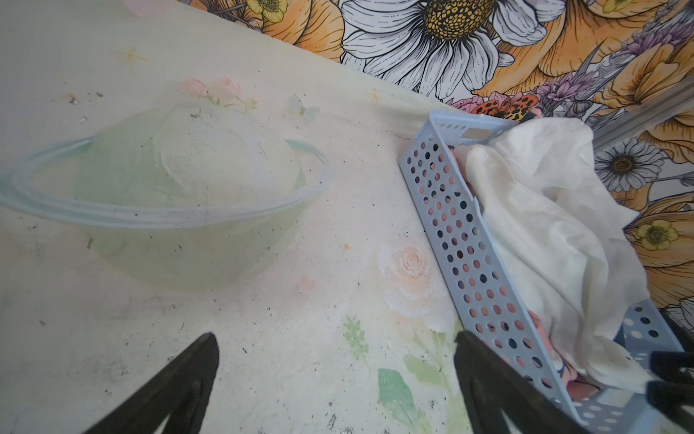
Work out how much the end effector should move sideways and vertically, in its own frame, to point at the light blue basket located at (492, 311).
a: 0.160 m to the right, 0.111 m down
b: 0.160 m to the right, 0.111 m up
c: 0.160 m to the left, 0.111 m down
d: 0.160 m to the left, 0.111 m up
a: 0.160 m to the right, 0.111 m down

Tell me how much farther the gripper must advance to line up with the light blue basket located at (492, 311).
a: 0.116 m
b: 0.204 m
a: 0.116 m

